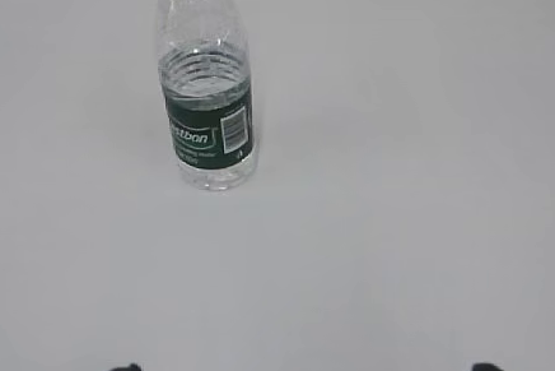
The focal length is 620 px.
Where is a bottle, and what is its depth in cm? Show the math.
Position in the image: (203, 54)
Endpoints: (162, 84), (250, 76)
Size in pixels = sqrt((250 - 162)**2 + (84 - 76)**2) = 88 px
True size ~ 5.5 cm
Depth = focal length * true size / size in pixels = 620 * 5.5 / 88 = 38.8 cm
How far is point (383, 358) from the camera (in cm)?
37.6
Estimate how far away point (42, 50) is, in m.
0.560
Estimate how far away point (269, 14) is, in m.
0.604
